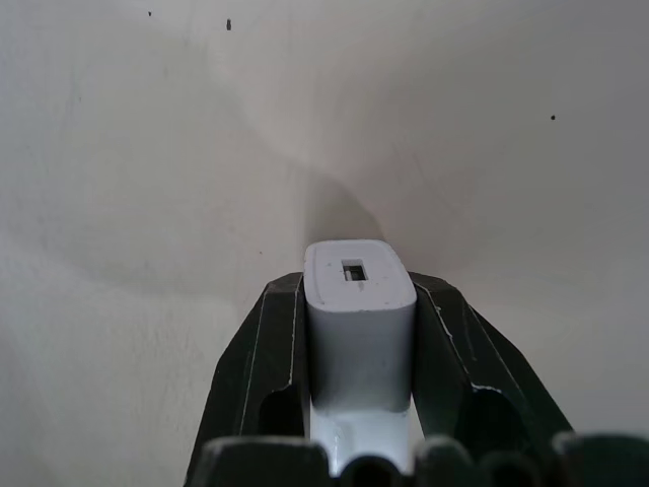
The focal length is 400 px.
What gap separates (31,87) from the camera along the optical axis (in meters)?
0.097

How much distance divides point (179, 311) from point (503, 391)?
89mm

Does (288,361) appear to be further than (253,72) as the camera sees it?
No

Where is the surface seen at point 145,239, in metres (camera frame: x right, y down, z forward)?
(-0.047, -0.001, 0.109)

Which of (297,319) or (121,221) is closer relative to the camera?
(297,319)

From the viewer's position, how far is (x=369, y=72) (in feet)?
0.291

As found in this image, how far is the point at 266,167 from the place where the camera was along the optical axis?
0.324 feet

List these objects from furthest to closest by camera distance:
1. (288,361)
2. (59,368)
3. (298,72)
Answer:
1. (59,368)
2. (298,72)
3. (288,361)

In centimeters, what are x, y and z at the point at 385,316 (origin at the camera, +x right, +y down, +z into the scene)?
(1.2, 1.4, 7.4)

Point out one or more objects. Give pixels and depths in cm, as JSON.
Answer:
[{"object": "small white rounded charger", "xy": [360, 303], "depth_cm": 7.5}]

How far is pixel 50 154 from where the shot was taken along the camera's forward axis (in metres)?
0.102

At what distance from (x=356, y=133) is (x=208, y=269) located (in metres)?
0.054

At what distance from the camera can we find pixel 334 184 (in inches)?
3.91

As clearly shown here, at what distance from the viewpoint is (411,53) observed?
0.087 metres

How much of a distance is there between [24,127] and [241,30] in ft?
0.201

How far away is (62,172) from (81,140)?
0.036 feet

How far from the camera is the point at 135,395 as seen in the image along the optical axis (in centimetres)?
13.2

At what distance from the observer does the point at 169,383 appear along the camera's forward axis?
12.9 cm
